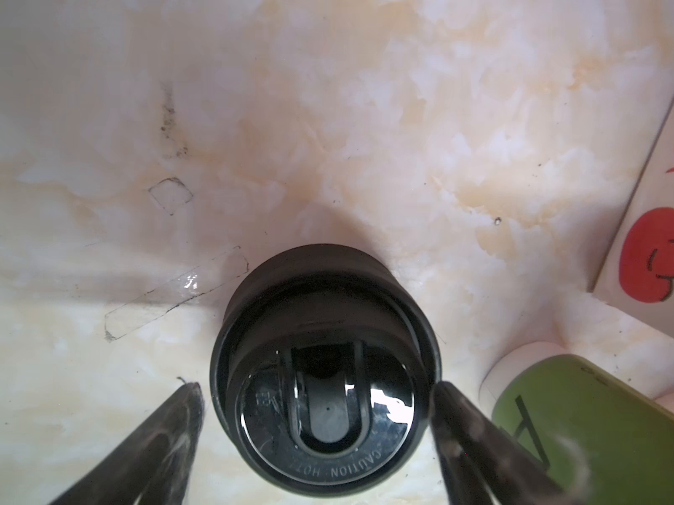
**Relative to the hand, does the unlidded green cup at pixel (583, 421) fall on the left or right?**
right

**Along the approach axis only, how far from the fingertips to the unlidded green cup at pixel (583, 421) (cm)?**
1.4 centimetres

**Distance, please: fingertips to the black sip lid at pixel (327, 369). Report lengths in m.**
0.013 metres

